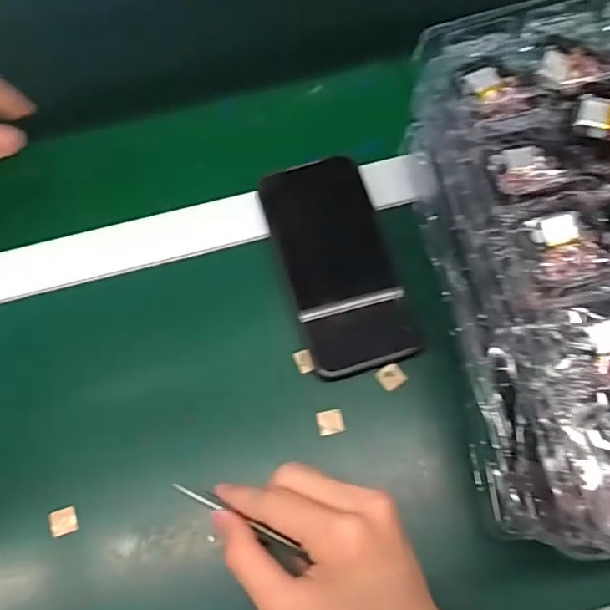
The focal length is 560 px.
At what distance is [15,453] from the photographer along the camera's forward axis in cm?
44.8

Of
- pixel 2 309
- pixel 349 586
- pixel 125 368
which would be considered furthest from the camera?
pixel 125 368

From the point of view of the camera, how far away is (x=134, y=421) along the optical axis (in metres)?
0.49

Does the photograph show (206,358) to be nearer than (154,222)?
No

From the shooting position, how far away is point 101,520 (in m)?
0.47

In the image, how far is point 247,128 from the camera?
48.5 centimetres

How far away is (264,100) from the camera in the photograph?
0.48 m

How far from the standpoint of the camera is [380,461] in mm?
364

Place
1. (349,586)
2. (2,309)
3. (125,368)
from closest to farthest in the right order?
(349,586) → (2,309) → (125,368)

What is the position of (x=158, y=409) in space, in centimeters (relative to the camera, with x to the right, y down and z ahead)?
(-13.1, 9.4, 49.6)

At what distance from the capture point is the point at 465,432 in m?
0.35

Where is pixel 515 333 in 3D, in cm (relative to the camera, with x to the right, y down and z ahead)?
(10.9, 1.6, 29.1)

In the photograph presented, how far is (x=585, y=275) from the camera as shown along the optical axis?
27.7 cm

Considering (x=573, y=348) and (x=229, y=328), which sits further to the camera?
(x=229, y=328)

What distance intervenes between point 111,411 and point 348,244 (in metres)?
0.26

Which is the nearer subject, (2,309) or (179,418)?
(2,309)

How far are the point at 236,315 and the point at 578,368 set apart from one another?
1.001 feet

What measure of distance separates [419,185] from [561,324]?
164mm

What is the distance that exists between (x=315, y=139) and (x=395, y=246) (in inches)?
5.52

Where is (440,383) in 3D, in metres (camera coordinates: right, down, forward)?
(0.090, 0.052, 0.369)

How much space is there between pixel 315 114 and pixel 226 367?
0.742ft

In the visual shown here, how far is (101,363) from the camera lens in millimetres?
486

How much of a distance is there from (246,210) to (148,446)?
0.23 meters
